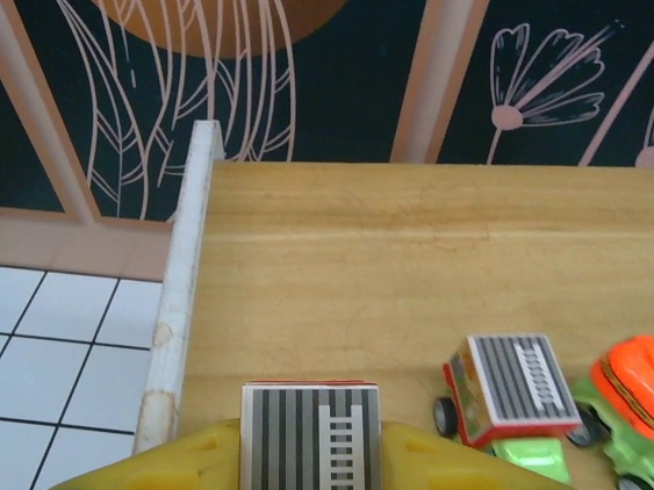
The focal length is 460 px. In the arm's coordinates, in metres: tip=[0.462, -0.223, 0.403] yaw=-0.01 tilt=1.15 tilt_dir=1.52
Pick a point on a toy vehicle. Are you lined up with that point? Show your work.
Toy vehicle: at (311, 472)
Where the gripper would land, going straight down: (309, 445)
Error right in the picture ~ -0.001 m
Error up in the picture ~ -0.008 m
Picture right, in the arm's axes = (cos(yaw), sin(yaw)) = (cos(-0.01), sin(-0.01)) = (1.000, -0.010)
Picture up, in the arm's axes = (-sin(yaw), cos(yaw)) = (0.010, 1.000)
Move = error right * picture right + error up * picture up = -0.001 * (1.000, -0.010) + (-0.008) * (0.010, 1.000) = (-0.001, -0.008) m
Target = tip + move = (0.462, -0.223) + (-0.001, -0.008) = (0.461, -0.231) m
Length of the move = sqrt((-0.001)**2 + (-0.008)**2) = 0.008 m
Lined up (within 0.02 m)? 0.008 < 0.02, so yes
